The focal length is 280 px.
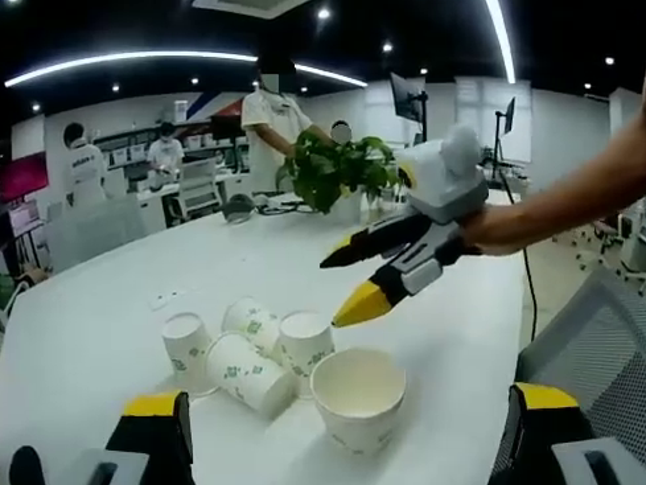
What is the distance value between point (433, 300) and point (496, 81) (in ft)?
19.21

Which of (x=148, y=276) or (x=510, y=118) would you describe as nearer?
(x=148, y=276)

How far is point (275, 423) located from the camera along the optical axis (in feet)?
0.82

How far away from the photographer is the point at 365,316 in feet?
0.66

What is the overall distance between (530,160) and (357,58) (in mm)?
3833

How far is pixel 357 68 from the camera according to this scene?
4982 millimetres

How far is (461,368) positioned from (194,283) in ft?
1.79

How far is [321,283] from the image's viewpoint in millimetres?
548

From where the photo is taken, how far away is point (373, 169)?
2.660 ft

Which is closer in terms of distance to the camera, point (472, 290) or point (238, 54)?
point (472, 290)

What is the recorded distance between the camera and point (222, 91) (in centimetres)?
531.0

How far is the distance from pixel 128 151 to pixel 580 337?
5274mm

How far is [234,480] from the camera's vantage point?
18.0 centimetres

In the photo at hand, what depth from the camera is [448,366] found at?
305mm

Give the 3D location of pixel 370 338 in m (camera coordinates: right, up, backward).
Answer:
(0.066, -0.137, -0.376)

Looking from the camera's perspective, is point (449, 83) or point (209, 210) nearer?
point (209, 210)

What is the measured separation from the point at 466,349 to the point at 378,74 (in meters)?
6.22

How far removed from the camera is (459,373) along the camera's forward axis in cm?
29.1

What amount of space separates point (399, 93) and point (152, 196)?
247.7cm

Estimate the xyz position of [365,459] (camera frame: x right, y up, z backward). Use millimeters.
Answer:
(35, -202, -202)

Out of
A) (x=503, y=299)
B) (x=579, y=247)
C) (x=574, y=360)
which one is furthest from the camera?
(x=579, y=247)

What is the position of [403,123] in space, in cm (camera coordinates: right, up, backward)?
(157.8, 243.7, -514.3)

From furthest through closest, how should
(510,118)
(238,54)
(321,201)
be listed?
(238,54)
(510,118)
(321,201)
